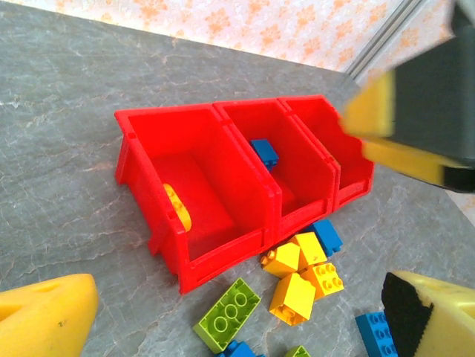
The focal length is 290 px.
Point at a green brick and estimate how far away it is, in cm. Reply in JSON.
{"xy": [220, 325], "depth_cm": 27.1}
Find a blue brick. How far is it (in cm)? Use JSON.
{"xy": [261, 145], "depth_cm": 42.2}
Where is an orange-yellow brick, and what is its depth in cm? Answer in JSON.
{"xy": [323, 278], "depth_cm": 32.3}
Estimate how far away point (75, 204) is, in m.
0.294
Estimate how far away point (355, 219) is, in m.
0.471
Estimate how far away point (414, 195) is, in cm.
59.7
